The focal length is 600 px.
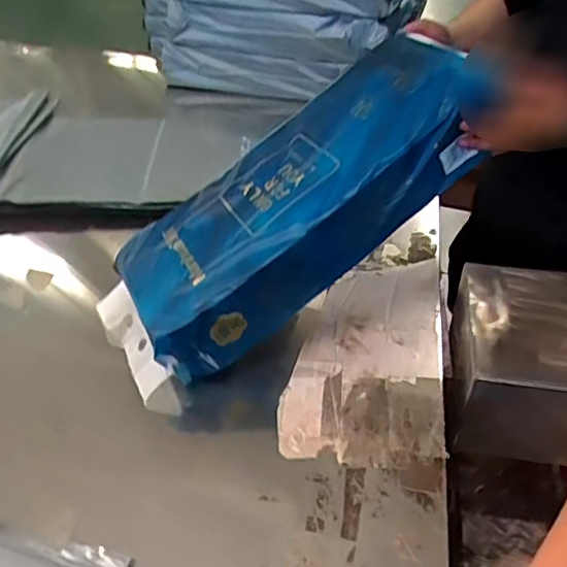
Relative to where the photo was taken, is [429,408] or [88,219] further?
[88,219]

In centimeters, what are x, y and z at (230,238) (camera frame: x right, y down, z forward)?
(-6.9, -5.8, 78.1)

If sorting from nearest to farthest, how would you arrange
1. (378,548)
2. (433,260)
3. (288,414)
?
(378,548) → (288,414) → (433,260)

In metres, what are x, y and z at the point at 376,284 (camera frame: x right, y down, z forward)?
(0.154, 0.001, 0.995)

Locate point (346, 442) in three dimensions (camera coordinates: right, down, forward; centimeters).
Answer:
(7.7, 19.4, 73.4)

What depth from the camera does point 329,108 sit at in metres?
0.832

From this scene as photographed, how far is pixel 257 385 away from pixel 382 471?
8.51 inches

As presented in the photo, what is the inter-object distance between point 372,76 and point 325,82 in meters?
0.636

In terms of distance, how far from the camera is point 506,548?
3.062 feet

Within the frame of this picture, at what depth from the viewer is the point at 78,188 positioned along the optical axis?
1376 millimetres

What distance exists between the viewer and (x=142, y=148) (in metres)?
1.268

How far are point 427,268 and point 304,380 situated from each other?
32.3cm

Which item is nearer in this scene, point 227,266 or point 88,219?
point 227,266

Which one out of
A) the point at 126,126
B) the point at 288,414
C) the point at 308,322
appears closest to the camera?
the point at 288,414

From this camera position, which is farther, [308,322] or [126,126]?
[126,126]

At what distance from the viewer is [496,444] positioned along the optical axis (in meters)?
0.811

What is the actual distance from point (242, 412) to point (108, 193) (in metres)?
0.728

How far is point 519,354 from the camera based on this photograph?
0.750 m

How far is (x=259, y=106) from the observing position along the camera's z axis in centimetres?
151.5

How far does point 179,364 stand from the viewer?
29.77 inches

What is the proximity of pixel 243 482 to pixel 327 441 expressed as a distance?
0.372 ft

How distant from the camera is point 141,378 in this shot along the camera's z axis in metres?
0.788

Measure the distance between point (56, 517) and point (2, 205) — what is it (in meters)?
0.625
